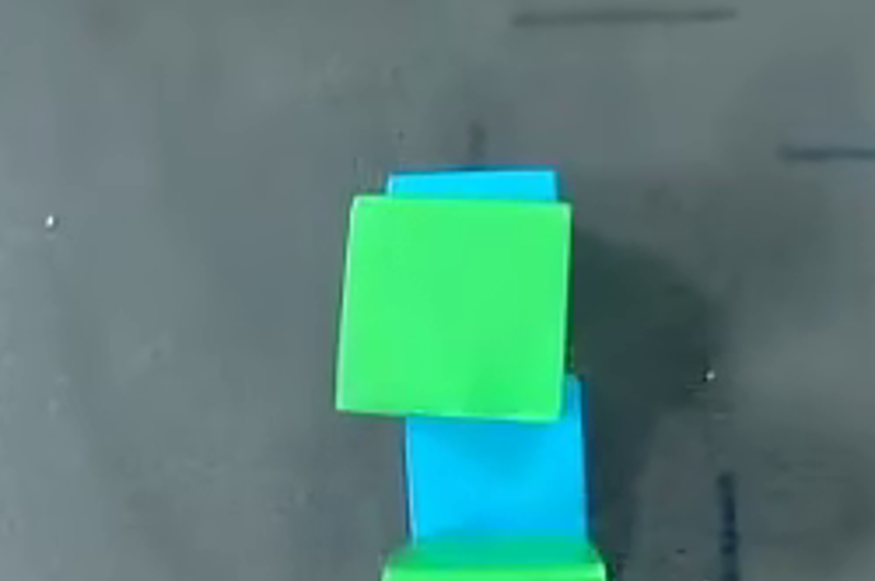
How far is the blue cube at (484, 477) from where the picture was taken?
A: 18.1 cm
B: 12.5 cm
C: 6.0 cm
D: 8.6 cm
B
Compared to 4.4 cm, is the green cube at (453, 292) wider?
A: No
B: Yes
A
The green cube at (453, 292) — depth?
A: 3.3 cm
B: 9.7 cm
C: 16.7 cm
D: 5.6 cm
B
